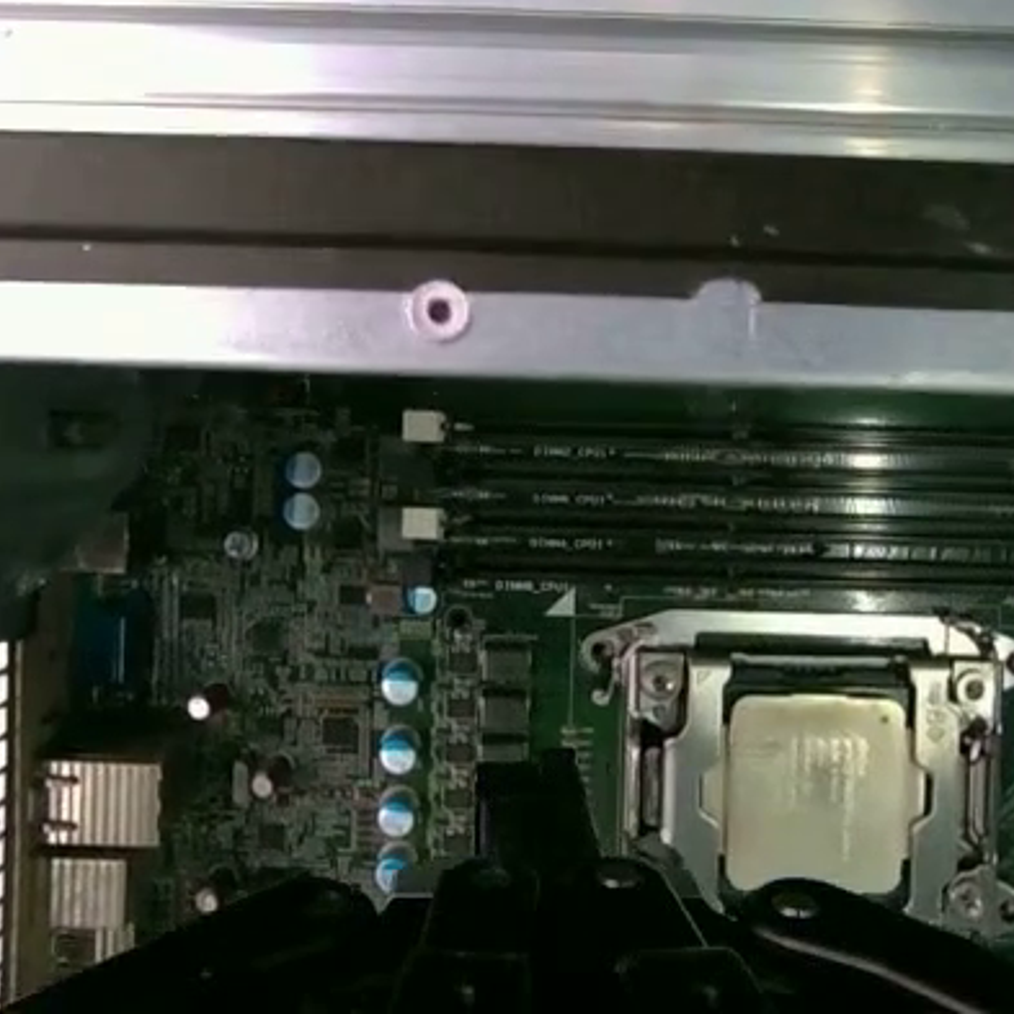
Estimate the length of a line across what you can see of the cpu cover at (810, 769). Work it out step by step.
True span ≈ 8.3 cm
Edges: (621, 763), (998, 775)
Span in the image = √((998 - 621)² + (775 - 763)²) = 377 px
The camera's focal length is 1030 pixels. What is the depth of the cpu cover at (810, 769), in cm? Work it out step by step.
Distance = focal length × true span / span in the image = 1030 × 8.3 / 377 = 22.7 cm
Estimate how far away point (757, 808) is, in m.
0.222
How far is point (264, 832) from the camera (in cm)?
22.8
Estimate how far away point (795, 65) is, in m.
0.256
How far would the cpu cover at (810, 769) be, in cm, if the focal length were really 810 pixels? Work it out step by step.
Distance = focal length × true span / span in the image = 810 × 8.3 / 377 = 17.8 cm
